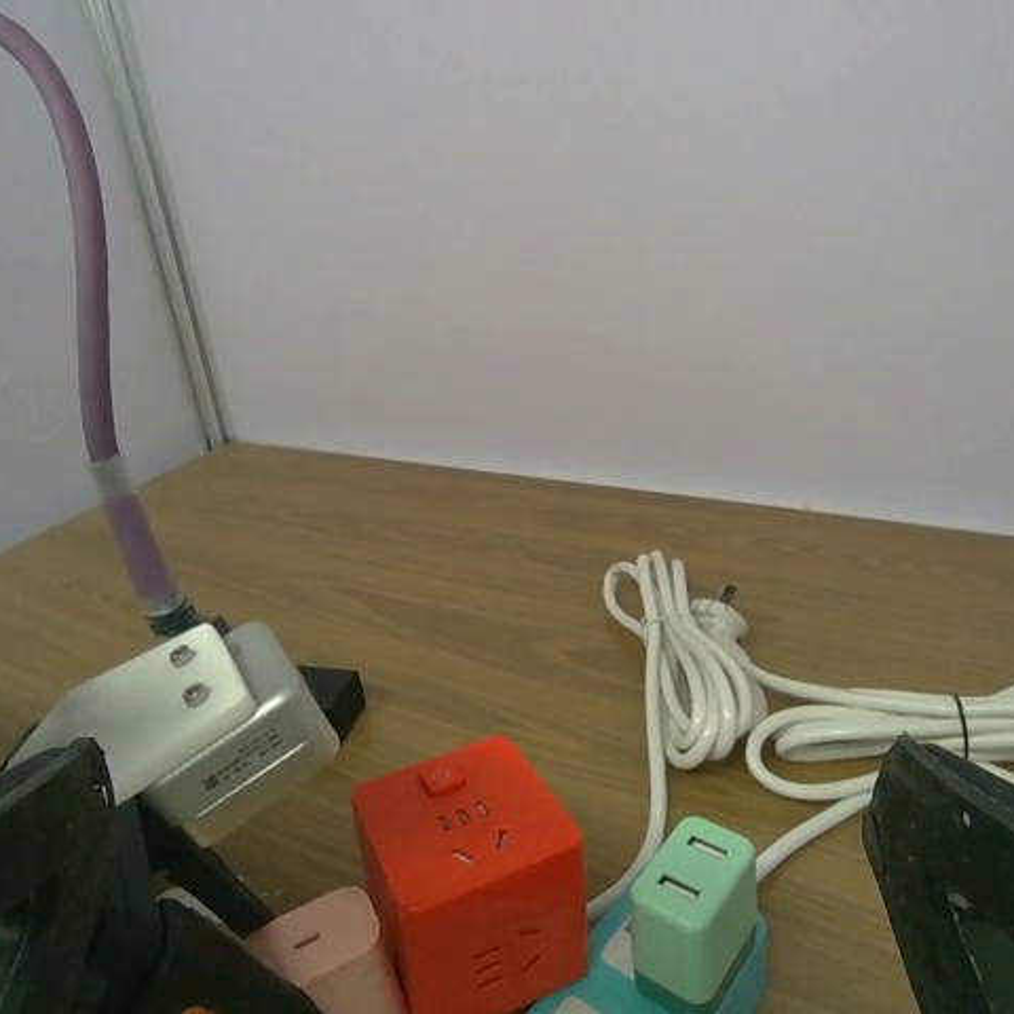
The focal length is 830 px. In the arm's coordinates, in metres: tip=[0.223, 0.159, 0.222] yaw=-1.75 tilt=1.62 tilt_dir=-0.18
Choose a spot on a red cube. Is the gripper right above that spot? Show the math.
Red cube: at (470, 846)
Spot straight below the gripper: below the image
Offset right in the image: about -0.023 m
Offset up in the image: about 0.114 m
Image right, in the arm's axes = (cos(yaw), sin(yaw)) = (cos(-1.75), sin(-1.75)) = (-0.178, -0.984)
Image up, in the arm's axes = (-sin(yaw), cos(yaw)) = (0.984, -0.178)
Move = offset right * image right + offset up * image up = -0.023 * (-0.178, -0.984) + 0.114 * (0.984, -0.178) = (0.116, 0.002) m
Goal = tip + move = (0.223, 0.159) + (0.116, 0.002) = (0.339, 0.161) m
Distance to move = sqrt(0.116^2 + 0.002^2) = 0.116 m
Lined up (within 0.02 m)? 0.116 >= 0.02, so no
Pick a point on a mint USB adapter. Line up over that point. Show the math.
Mint USB adapter: at (693, 898)
Spot straight below the gripper: below the image
Offset right in the image: about 0.042 m
Offset up in the image: about 0.101 m
Image right, in the arm's axes = (cos(yaw), sin(yaw)) = (cos(-1.75), sin(-1.75)) = (-0.178, -0.984)
Image up, in the arm's axes = (-sin(yaw), cos(yaw)) = (0.984, -0.178)
Move = offset right * image right + offset up * image up = 0.042 * (-0.178, -0.984) + 0.101 * (0.984, -0.178) = (0.092, -0.059) m
Goal = tip + move = (0.223, 0.159) + (0.092, -0.059) = (0.315, 0.100) m
Distance to move = sqrt(0.092^2 + (-0.059)^2) = 0.109 m
Lined up already (within 0.02 m)? 0.109 >= 0.02, so no
